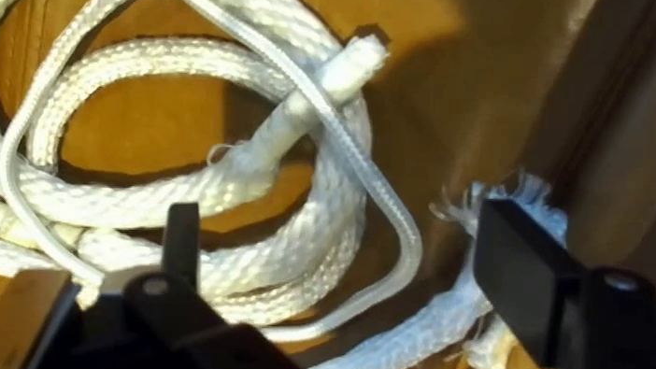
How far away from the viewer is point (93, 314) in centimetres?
11.6

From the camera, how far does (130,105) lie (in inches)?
10.62

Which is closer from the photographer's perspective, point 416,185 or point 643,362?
point 643,362

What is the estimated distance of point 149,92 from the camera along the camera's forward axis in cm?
26.7

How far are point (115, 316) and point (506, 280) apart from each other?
0.311 ft

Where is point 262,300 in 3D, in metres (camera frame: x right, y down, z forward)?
(-0.026, 0.046, 0.272)

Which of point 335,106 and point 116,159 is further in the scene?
point 116,159

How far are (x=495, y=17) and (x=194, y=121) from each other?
0.117m

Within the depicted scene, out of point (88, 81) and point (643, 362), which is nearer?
point (643, 362)

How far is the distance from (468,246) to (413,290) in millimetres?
28

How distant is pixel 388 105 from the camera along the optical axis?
254 millimetres

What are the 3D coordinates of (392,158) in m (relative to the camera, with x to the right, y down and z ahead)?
(0.023, -0.010, 0.260)

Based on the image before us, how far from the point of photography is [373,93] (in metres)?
0.253

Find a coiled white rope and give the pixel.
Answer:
(279, 270)

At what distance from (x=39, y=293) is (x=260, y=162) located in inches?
5.46

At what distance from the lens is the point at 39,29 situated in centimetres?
26.1

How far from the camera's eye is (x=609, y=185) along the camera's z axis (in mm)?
252

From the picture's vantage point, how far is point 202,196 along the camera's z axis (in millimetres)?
258
